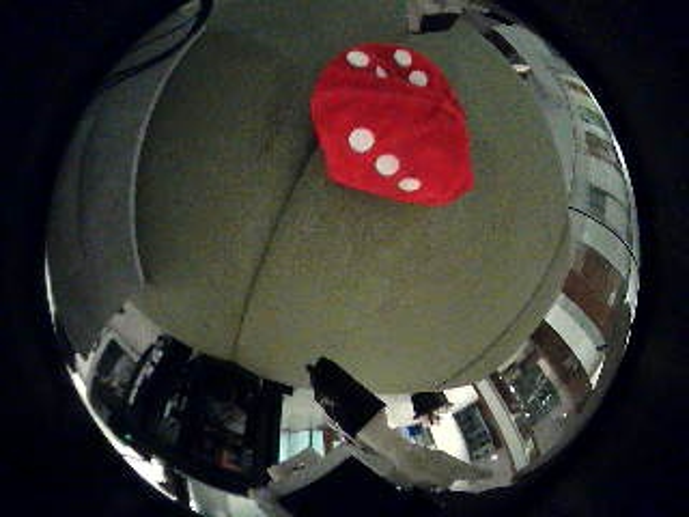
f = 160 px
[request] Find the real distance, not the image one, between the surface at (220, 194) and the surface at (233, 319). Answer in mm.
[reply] 155
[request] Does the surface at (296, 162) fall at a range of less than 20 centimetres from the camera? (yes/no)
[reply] Yes
